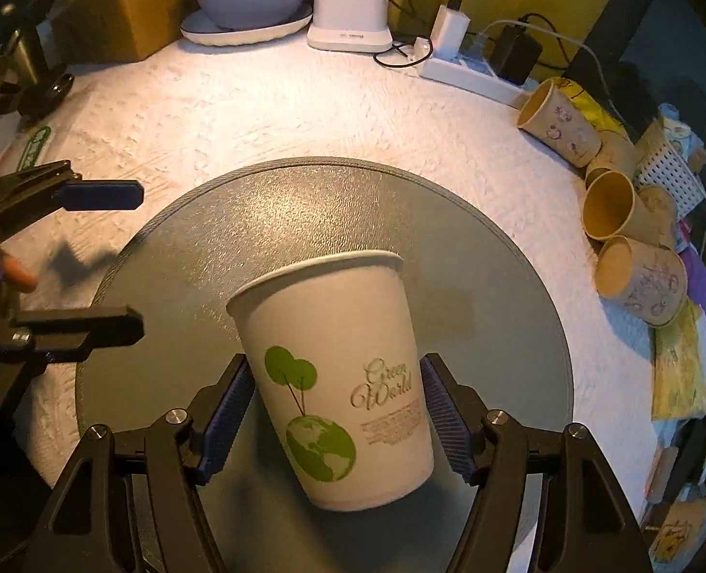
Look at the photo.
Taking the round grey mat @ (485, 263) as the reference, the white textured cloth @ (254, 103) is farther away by 2.9 cm.
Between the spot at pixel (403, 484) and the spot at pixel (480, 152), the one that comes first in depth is the spot at pixel (403, 484).
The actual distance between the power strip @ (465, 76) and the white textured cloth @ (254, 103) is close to 23.0 cm.
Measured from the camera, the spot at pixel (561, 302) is 18.2 cm away.
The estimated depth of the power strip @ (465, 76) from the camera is 25.3 cm.
